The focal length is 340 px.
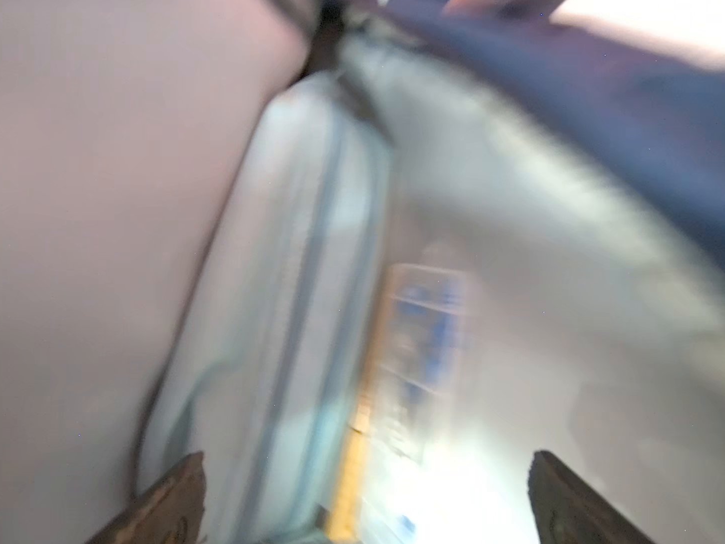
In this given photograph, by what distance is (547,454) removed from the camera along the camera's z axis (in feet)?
0.28

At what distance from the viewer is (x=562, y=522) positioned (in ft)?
0.25

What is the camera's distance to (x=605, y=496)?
0.413 ft

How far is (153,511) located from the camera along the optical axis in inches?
2.93

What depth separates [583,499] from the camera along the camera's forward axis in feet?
0.23
